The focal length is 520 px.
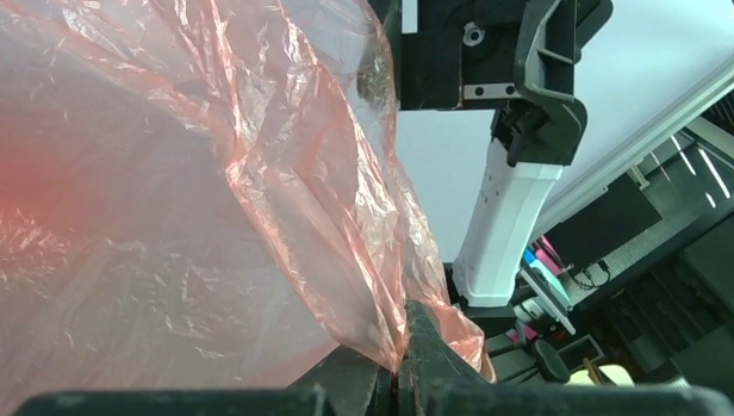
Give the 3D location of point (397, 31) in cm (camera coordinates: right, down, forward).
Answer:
(2.0, -11.1, 33.1)

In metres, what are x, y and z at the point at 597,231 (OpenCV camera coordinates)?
(0.460, 0.047, 0.992)

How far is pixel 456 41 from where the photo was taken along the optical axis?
338 mm

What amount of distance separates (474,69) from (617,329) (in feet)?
16.06

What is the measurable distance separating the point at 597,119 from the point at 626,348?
170.11 inches

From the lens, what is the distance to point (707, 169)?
461.1 centimetres

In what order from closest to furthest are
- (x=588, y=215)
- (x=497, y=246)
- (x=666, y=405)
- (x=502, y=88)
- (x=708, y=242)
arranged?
(x=666, y=405) < (x=502, y=88) < (x=497, y=246) < (x=588, y=215) < (x=708, y=242)

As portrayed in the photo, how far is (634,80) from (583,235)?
337 millimetres

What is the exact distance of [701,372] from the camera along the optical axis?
11.823 ft

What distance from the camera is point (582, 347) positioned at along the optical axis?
10.806 feet

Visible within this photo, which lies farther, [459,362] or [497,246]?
[497,246]

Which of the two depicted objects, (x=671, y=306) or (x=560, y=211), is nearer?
(x=560, y=211)

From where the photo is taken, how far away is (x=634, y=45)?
75.2 cm

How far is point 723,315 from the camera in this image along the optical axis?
3.85 metres

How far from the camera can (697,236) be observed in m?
4.24

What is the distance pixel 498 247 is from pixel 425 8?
0.834 ft

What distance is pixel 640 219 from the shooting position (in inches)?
37.91

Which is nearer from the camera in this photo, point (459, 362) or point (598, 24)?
point (459, 362)

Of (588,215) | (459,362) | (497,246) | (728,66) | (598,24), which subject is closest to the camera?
(459,362)

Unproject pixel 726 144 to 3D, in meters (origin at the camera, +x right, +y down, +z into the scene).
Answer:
(3.158, -0.559, 4.314)

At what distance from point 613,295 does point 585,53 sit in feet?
15.00

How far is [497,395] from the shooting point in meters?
0.03

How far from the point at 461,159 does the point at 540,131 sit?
1.357 ft
